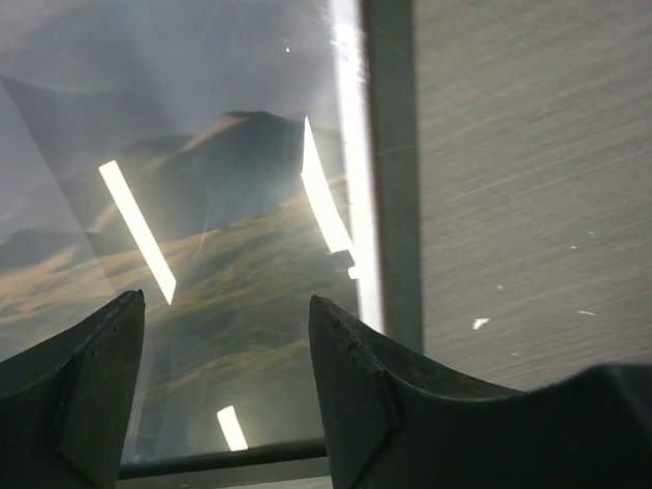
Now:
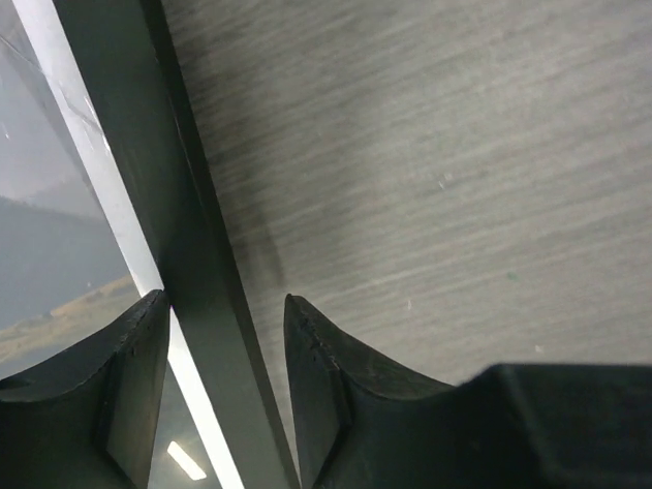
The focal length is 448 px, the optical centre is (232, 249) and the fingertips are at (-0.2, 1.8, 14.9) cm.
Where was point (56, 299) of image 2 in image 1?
[288, 193]
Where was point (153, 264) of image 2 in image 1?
[364, 169]
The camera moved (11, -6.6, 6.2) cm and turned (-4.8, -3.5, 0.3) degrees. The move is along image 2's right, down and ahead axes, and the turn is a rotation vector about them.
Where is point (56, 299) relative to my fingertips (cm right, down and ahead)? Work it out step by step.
Match in image 1: (288, 193)
Lens distortion: small
Corrected for the turn = (288, 193) rotated by (4.8, 3.5, -0.3) degrees = (317, 153)
Shift in x = 317 − 56 = 261 px
Pixels from centre = 317 − 232 = 85 px
Depth = (focal length × move right − pixels from centre × move ahead) / shift = (448 × 11 − 85 × 6.2) / 261 = (4928 − 527) / 261 = 4401 / 261 = 16.9 cm
Right of the camera = (x − centre x) × depth / focal length = (56 − 232) × 16.9 / 448 = -6.6 cm
Down from the camera = (y − centre y) × depth / focal length = (299 − 249) × 16.9 / 448 = 1.9 cm
Offset = (right, down, depth) − fingertips = (-6.6, 1.9, 16.9) − (-0.2, 1.8, 14.9) = (-6.4, 0.1, 2.0) cm
Would the fingertips close on that exact spot? no
